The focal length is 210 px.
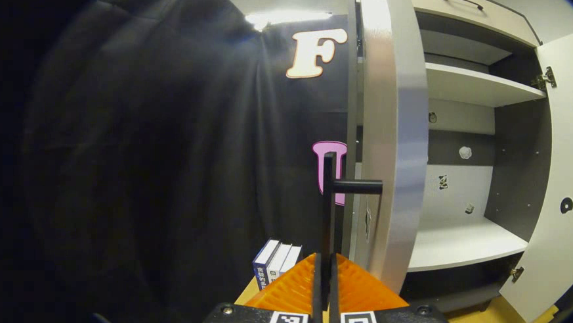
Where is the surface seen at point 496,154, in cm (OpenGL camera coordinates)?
(61.3, 2.8, -38.6)

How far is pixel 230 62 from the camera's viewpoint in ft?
2.505

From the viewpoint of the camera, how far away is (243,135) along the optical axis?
0.822 m

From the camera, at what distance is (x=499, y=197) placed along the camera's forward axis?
0.361 metres

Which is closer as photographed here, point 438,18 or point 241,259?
point 438,18

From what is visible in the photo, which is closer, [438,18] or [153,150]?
[438,18]

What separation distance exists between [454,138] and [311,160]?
49.7 cm

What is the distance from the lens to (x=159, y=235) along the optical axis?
54.8 cm

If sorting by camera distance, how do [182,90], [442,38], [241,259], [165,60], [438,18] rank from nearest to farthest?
[438,18]
[442,38]
[165,60]
[182,90]
[241,259]

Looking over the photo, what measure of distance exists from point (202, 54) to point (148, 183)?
0.525 metres

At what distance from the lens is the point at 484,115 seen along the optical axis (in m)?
0.398

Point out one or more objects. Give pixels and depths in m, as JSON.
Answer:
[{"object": "pale shoe cabinet", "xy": [472, 87], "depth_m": 0.281}]

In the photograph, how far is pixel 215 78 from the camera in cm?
72.2

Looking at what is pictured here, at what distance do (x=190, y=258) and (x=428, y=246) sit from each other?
2.473 ft

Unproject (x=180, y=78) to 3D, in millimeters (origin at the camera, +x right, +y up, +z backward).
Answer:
(-367, 305, -587)

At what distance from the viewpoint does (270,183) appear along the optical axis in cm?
81.4

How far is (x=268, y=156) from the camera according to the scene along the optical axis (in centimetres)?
81.3

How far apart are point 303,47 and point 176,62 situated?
20.10 inches
